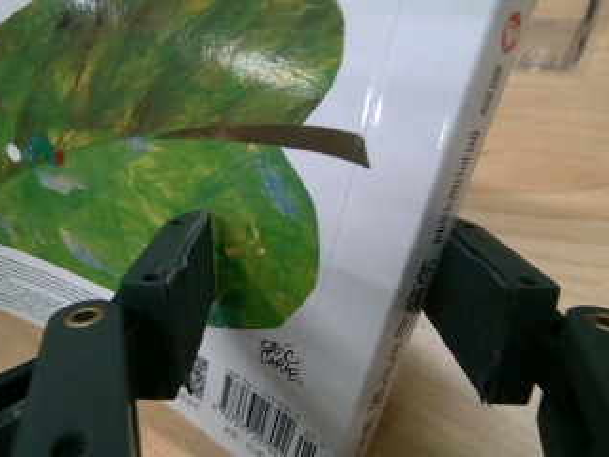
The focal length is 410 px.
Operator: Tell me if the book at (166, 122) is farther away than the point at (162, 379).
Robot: Yep
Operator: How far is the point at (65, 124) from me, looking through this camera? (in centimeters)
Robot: 12 centimeters
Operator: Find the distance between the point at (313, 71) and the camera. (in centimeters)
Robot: 8 centimeters
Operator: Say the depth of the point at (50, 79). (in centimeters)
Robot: 11 centimeters
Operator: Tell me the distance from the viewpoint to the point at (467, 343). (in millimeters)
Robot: 82 millimeters
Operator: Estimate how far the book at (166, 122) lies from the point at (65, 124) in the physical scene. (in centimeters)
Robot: 5 centimeters
